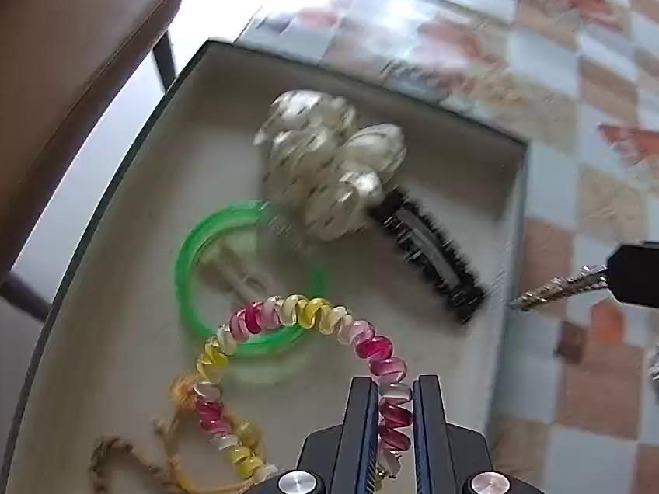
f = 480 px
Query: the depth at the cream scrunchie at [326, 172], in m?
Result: I'd estimate 0.219 m.
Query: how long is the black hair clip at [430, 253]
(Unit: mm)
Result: Roughly 80 mm.
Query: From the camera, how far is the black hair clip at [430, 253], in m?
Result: That's 0.253 m.
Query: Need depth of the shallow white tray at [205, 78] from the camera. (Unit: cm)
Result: Somewhere near 25.9 cm.
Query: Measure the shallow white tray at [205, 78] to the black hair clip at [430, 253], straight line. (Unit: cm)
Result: About 17.2 cm apart.
